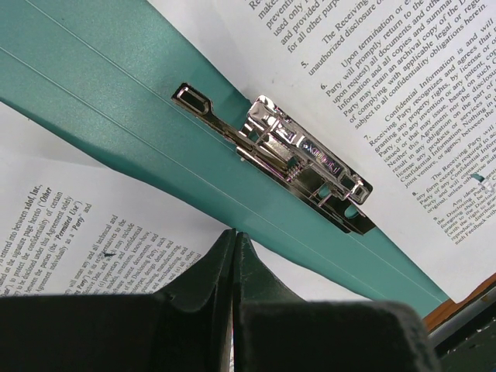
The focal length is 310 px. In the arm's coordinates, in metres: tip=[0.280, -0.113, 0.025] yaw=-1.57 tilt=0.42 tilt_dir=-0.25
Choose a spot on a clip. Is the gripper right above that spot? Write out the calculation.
Clip: at (271, 139)
Going straight down, the gripper lands at: (228, 220)
Gap right in the picture ≈ 0.019 m
Gap up in the picture ≈ 0.048 m
Picture right, in the arm's axes = (cos(yaw), sin(yaw)) = (cos(-1.57), sin(-1.57)) = (0.001, -1.000)
Picture up, in the arm's axes = (-sin(yaw), cos(yaw)) = (1.000, 0.001)
Move = gap right · picture right + gap up · picture up = 0.019 · (0.001, -1.000) + 0.048 · (1.000, 0.001) = (0.048, -0.019) m
Goal = tip + move = (0.280, -0.113) + (0.048, -0.019) = (0.328, -0.132) m
Distance to move = √(0.048² + (-0.019)²) = 0.052 m
Lined up (within 0.02 m)? 0.052 ≥ 0.02, so no
